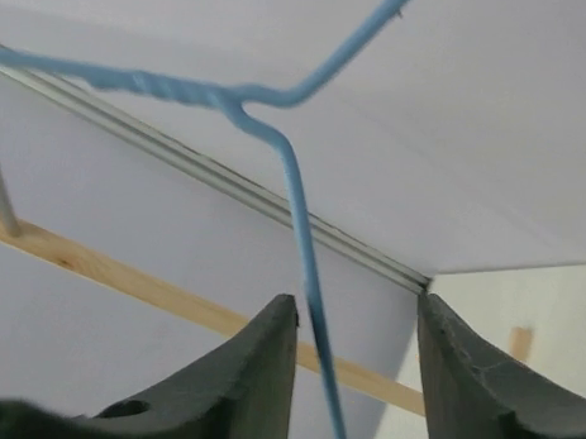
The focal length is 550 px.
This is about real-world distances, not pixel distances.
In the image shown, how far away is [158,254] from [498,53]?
2.071ft

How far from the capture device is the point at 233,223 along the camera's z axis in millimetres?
927

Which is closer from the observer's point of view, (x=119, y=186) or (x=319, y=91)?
(x=319, y=91)

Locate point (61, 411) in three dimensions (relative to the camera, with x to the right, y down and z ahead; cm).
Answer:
(-32.7, 27.6, 81.3)

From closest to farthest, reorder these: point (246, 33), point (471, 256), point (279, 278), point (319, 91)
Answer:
1. point (246, 33)
2. point (319, 91)
3. point (471, 256)
4. point (279, 278)

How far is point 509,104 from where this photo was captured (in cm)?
44.4

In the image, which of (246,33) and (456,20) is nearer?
(456,20)

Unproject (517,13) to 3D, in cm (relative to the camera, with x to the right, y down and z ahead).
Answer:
(15.1, -13.9, 35.6)

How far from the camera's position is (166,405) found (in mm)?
76

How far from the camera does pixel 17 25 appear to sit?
74.2 centimetres

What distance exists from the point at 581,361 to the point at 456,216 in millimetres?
230

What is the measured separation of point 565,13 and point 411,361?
66.5 cm

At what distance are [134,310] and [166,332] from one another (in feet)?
0.190

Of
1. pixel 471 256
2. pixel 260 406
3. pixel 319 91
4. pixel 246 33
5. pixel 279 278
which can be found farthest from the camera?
pixel 279 278

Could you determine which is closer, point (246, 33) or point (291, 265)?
point (246, 33)

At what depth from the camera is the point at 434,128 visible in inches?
20.89

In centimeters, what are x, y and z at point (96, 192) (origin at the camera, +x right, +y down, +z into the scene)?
(-29.1, -3.9, 86.6)

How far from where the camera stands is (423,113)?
51.6cm

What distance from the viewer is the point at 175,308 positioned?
1.699 ft

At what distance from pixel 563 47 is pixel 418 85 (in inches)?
5.55

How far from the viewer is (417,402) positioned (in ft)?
1.916

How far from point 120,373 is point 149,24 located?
1.688ft

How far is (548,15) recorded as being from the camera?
0.346 meters
